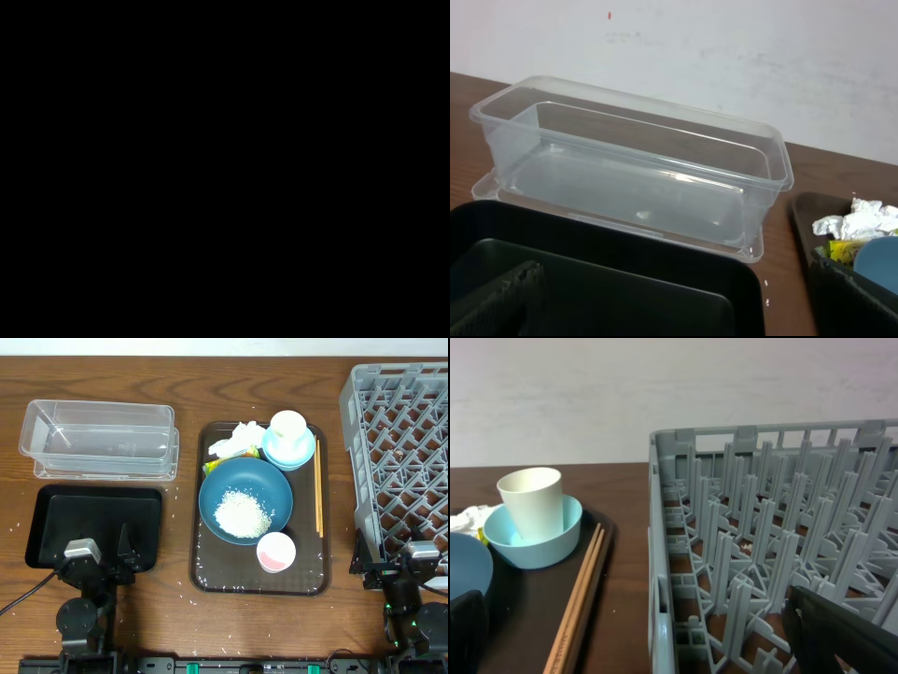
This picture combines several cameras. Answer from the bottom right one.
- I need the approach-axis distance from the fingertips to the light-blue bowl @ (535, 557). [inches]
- 8.4 in
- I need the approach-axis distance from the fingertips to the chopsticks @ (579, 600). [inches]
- 6.7 in
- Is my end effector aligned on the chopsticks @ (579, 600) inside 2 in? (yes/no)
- No
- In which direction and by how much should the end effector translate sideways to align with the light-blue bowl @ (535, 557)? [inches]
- 4.3 in to the left
